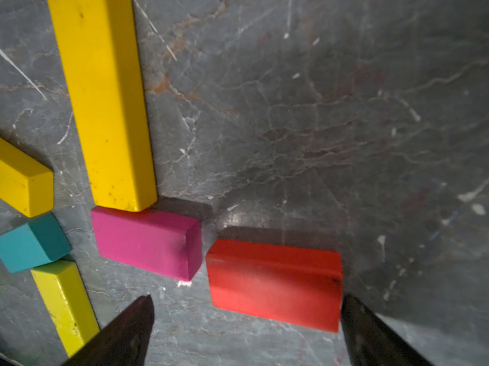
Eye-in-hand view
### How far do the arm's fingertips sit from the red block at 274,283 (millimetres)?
It measures 15 mm.

